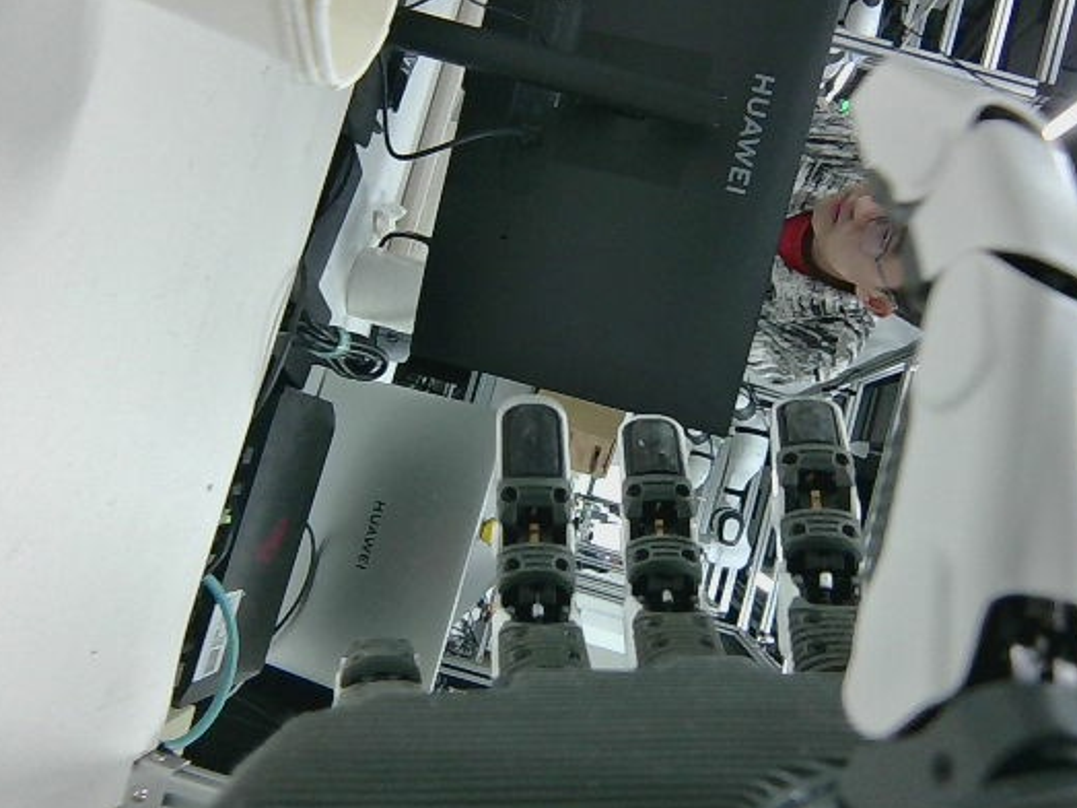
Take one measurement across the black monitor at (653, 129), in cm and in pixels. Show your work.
Real span ≈ 31.6 cm
Edge pixels: (465, 81), (796, 166)
Apparent span = √((796 - 465)² + (166 - 81)²) = 342 px
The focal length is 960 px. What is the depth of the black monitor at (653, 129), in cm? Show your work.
Distance = focal length · real span / apparent span = 960 · 31.6 / 342 = 88.7 cm
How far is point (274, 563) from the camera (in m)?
0.866
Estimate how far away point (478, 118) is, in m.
0.895
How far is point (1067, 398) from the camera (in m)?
0.086
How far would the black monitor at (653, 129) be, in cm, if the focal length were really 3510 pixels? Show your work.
Distance = focal length · real span / apparent span = 3510 · 31.6 / 342 = 324.3 cm
